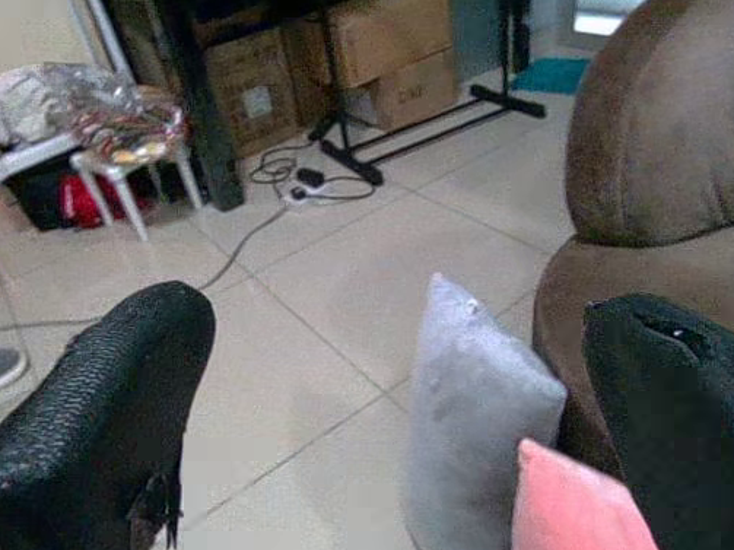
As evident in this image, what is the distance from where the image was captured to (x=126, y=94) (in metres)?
1.60

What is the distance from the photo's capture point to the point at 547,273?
846mm

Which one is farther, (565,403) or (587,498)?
(565,403)

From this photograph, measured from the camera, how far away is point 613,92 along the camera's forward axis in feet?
2.44

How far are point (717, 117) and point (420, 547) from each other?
71.0 cm

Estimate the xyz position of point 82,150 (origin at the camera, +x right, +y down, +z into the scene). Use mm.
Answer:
(-896, -391, 1842)

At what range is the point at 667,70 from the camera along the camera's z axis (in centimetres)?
73.3

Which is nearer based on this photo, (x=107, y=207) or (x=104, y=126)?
(x=104, y=126)

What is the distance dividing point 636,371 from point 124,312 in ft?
0.24

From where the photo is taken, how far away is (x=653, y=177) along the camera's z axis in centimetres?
75.9

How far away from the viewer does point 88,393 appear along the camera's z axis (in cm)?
6.5

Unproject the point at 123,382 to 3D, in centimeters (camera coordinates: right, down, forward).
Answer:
(-2.9, 1.3, 6.9)

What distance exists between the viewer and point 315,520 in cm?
98.7

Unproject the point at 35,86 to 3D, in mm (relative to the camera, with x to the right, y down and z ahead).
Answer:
(-1035, -589, 1820)

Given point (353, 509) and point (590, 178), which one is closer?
point (590, 178)

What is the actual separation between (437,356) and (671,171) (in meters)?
0.38

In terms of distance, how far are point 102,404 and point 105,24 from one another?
6.767 feet

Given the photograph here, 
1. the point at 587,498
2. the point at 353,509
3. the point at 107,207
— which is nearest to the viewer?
the point at 587,498

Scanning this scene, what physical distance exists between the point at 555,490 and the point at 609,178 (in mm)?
398

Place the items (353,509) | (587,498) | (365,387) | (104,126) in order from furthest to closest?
(104,126) → (365,387) → (353,509) → (587,498)

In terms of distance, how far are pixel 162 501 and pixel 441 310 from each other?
73.7 cm

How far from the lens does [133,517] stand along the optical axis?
69 mm

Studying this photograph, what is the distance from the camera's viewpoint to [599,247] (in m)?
0.83
